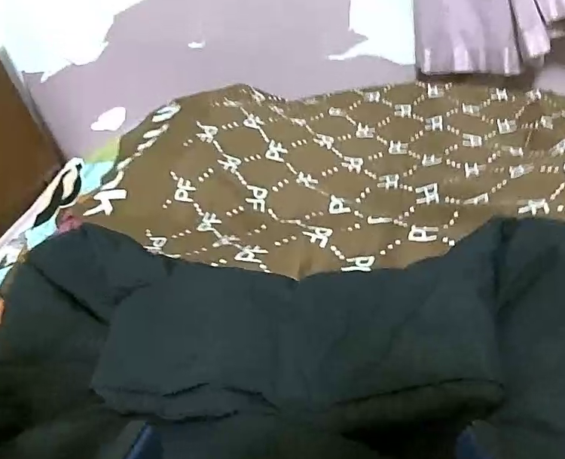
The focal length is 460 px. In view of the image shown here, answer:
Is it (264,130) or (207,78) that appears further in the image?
(207,78)

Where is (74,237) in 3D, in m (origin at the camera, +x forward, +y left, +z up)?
(0.361, 0.175, -0.001)

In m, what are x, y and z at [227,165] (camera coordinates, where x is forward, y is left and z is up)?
(0.602, 0.072, 0.085)

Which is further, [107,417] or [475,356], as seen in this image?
[107,417]

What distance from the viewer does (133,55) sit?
38.45 inches

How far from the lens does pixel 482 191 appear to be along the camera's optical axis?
0.428m

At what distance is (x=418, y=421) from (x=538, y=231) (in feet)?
0.467

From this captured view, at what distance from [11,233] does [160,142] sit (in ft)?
1.715

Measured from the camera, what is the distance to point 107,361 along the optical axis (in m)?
0.271

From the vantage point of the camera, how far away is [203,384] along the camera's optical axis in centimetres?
24.4

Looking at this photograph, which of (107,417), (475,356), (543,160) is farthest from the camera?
(543,160)

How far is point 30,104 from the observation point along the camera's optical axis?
1.135 metres

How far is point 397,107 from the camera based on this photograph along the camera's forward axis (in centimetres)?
69.1

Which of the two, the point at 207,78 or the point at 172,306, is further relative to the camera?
the point at 207,78

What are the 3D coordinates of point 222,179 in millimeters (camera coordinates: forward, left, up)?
(590, 77, 65)

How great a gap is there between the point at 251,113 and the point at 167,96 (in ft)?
1.375

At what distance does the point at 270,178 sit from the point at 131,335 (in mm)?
342

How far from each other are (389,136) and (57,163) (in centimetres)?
92.3

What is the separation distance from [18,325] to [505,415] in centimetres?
35.4

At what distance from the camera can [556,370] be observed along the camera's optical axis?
0.190 meters

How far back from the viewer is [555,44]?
679 millimetres

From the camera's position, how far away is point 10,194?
0.999 metres

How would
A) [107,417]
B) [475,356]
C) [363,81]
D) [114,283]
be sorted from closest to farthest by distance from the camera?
[475,356] → [107,417] → [114,283] → [363,81]
